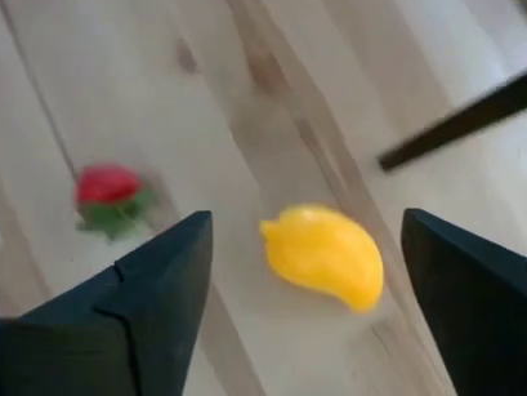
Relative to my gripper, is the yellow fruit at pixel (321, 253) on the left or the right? right
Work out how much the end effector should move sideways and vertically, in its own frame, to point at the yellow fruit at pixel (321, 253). 0.4 in to the right, 2.1 in down
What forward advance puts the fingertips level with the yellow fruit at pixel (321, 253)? 2.9 in
